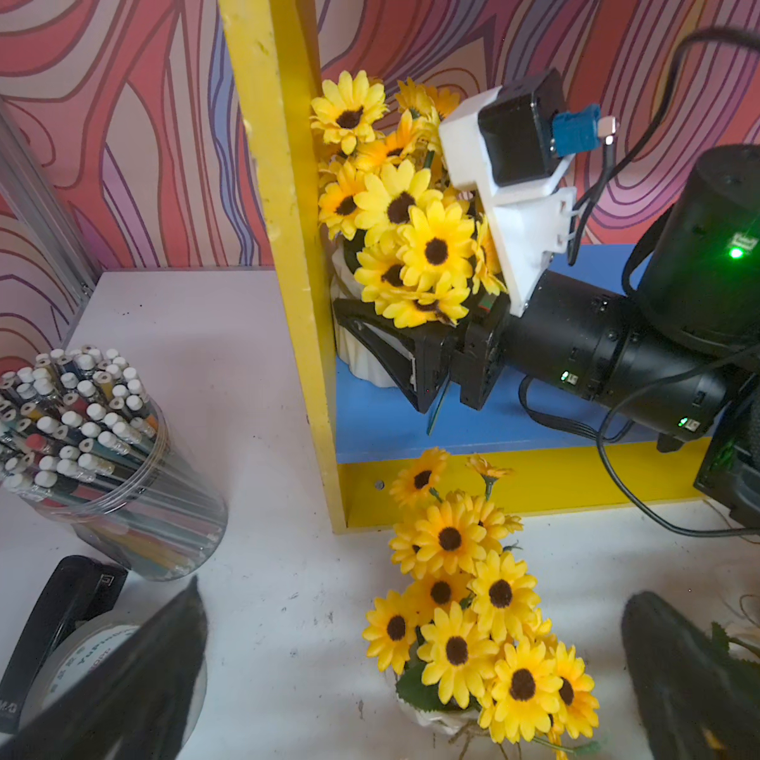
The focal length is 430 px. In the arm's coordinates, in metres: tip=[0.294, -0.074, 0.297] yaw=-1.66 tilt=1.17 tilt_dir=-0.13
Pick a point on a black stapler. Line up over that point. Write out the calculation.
Black stapler: at (57, 631)
Where the gripper would land: (374, 715)
Error right in the image ≈ -0.223 m
Error up in the image ≈ 0.040 m
Image right, in the arm's axes = (cos(yaw), sin(yaw)) = (cos(-1.66), sin(-1.66)) = (-0.089, -0.996)
Image up, in the arm's axes = (-sin(yaw), cos(yaw)) = (0.996, -0.089)
Move = error right * image right + error up * image up = -0.223 * (-0.089, -0.996) + 0.040 * (0.996, -0.089) = (0.060, 0.219) m
New position = tip + move = (0.294, -0.074) + (0.060, 0.219) = (0.354, 0.145) m
Distance to move = sqrt(0.060^2 + 0.219^2) = 0.227 m
Lined up before moving (within 0.02 m)? 0.227 >= 0.02, so no
